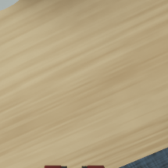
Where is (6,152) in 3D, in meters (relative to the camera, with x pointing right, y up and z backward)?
(-0.059, -0.052, -0.266)

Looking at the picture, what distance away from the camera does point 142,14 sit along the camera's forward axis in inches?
9.35

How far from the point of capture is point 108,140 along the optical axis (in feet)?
0.901

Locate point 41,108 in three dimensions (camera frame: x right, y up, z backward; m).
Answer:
(-0.031, -0.018, -0.255)

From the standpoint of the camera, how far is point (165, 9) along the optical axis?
23.8 centimetres

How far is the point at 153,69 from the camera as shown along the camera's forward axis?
25.5 cm

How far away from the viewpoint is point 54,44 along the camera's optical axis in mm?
237

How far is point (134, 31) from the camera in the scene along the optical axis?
0.793 feet

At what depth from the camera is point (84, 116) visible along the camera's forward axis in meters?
0.263

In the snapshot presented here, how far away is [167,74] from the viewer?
259 millimetres

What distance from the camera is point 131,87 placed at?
259mm
